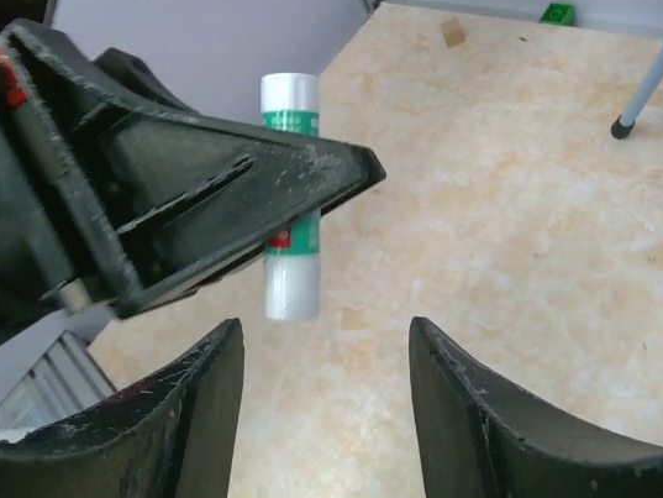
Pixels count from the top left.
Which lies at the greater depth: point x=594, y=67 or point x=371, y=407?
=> point x=594, y=67
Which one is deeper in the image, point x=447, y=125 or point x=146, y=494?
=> point x=447, y=125
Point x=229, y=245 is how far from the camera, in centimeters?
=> 16.7
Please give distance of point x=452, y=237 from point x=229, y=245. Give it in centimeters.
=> 44.6
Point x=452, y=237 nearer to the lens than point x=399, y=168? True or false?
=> True.
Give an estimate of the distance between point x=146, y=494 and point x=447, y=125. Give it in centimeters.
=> 65.2
